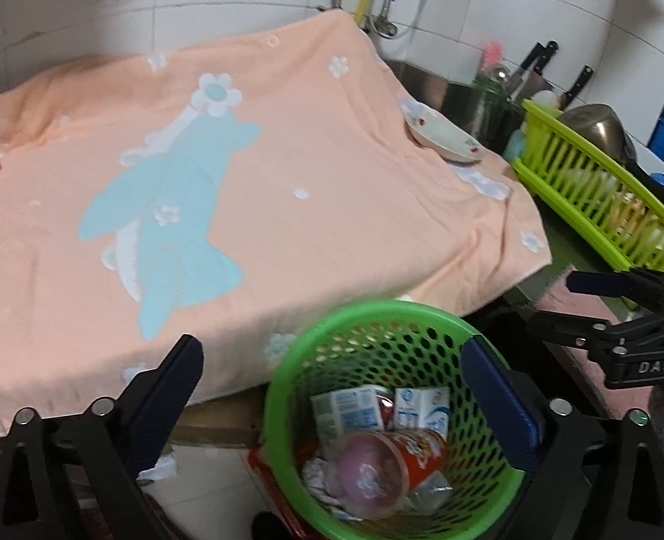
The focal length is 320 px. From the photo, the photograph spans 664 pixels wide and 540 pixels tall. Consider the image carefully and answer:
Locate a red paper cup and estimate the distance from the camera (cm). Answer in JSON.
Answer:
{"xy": [387, 470], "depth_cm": 24.0}

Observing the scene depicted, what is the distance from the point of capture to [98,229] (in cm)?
29.9

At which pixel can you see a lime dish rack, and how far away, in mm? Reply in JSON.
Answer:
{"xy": [597, 202], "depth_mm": 403}

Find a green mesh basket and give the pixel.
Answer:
(440, 323)

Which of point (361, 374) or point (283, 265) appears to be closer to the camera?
point (283, 265)

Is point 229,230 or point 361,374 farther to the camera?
point 361,374

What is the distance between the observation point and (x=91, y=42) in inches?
14.04

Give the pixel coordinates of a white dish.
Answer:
(440, 137)

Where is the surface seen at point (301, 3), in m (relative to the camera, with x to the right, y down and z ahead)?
(-0.066, -0.566, 0.515)

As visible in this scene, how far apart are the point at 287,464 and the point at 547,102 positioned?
2.585 feet

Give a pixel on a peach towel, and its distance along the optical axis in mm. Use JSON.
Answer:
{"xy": [225, 171], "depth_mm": 417}

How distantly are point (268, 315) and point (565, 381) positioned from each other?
0.375 m

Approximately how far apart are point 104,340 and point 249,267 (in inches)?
6.20

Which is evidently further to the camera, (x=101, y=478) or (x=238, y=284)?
(x=238, y=284)

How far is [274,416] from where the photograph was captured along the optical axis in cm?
25.4

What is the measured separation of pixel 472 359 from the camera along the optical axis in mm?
101

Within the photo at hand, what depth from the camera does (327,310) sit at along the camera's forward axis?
0.324 meters

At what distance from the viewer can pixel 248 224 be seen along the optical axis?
35.1cm

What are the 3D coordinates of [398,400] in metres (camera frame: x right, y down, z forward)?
(0.081, 0.162, 0.370)

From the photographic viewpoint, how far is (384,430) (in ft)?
1.120

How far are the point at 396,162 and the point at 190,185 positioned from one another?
324 millimetres

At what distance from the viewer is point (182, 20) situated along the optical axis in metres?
0.430
